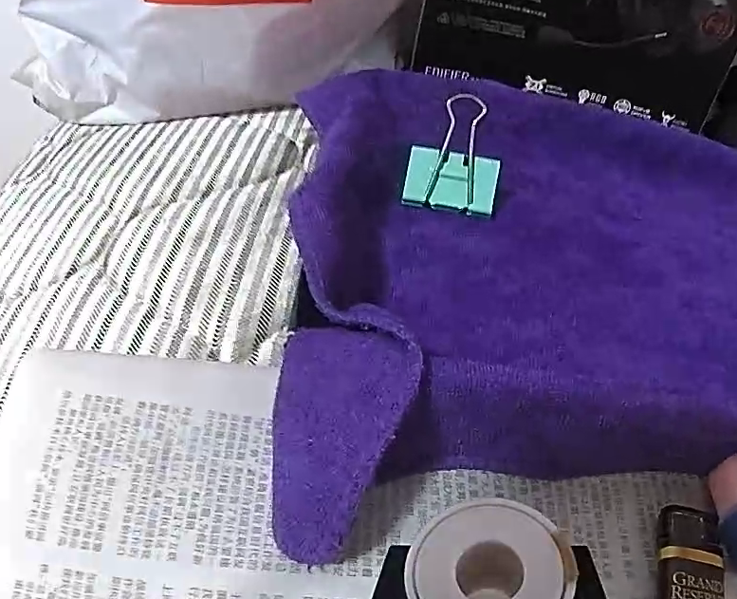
From the viewpoint of this photo, point x=514, y=596 is 0.08 metres away.
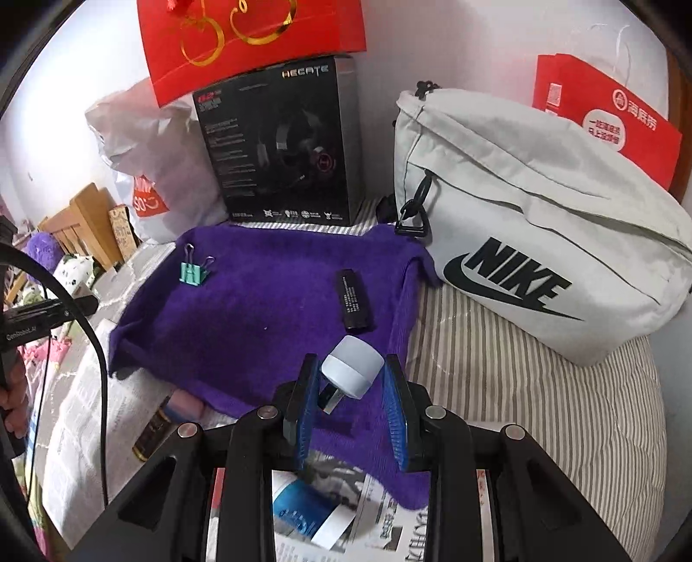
From the viewpoint of this photo, point x=554, y=254 is 0.16 metres away.
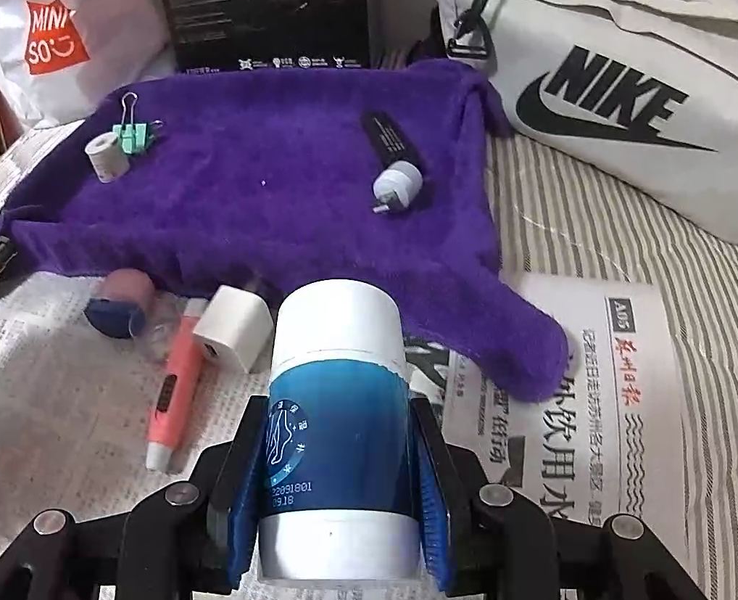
From the viewpoint of this photo, point x=51, y=48 is 0.30 metres away.
